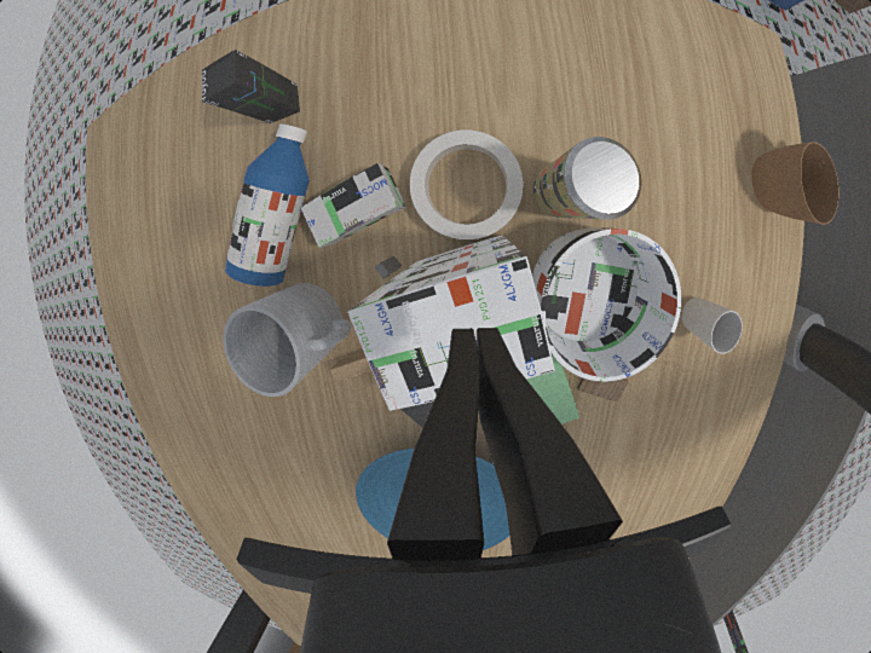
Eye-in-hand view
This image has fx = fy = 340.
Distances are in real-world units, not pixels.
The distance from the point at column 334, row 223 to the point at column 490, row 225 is 15 centimeters.
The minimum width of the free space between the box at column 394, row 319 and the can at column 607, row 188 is 5 centimeters.
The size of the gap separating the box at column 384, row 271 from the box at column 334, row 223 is 4 centimeters.
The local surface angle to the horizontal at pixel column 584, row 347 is 85°.
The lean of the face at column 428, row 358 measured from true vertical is 90°.
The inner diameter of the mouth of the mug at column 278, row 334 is 8 centimeters.
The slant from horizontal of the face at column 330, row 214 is 0°.
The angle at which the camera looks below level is 70°.
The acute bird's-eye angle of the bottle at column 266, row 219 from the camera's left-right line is 69°.
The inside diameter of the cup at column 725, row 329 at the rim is 4 centimeters.
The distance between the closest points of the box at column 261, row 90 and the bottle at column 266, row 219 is 2 centimeters.
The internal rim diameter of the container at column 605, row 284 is 12 centimeters.
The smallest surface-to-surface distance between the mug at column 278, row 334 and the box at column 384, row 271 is 6 centimeters.
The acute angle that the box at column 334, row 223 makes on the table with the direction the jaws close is 23°.
